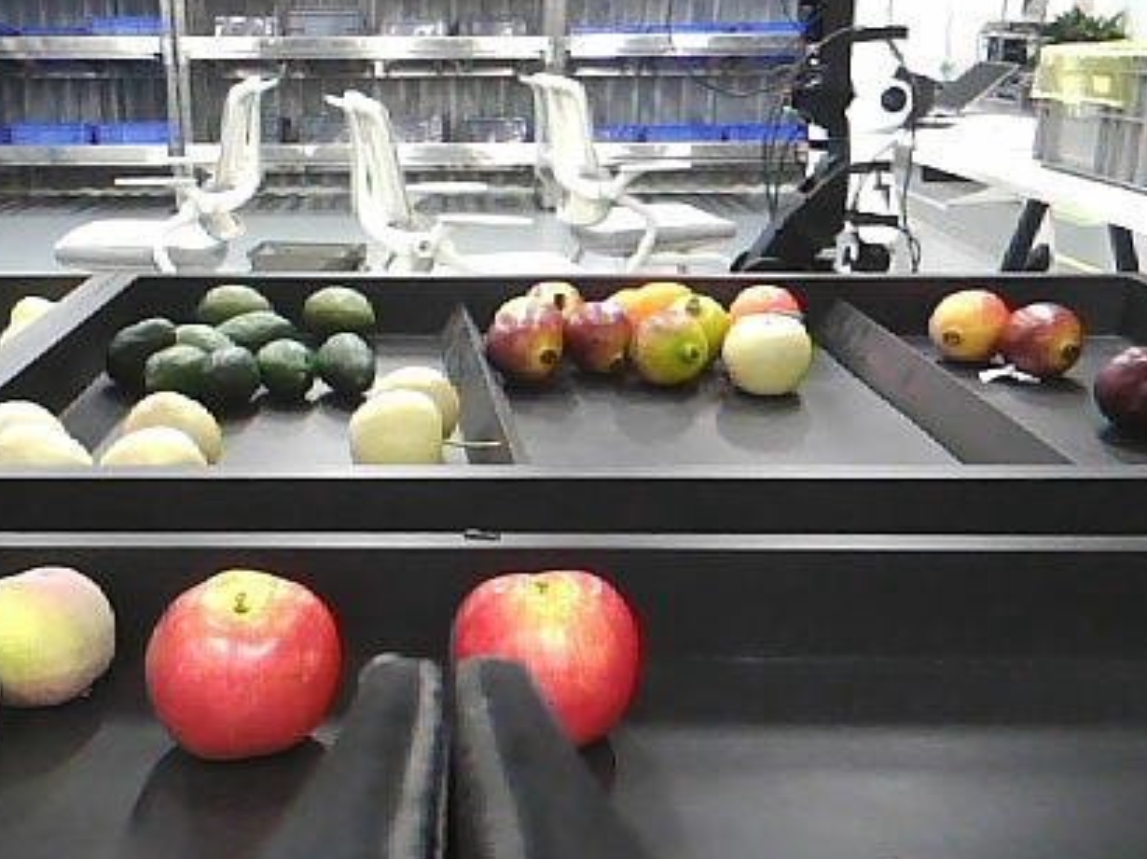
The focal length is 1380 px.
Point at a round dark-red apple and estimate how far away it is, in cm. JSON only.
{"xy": [566, 625], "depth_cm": 68.9}
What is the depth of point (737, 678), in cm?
79.3
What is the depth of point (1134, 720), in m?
0.75
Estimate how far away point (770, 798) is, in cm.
67.4
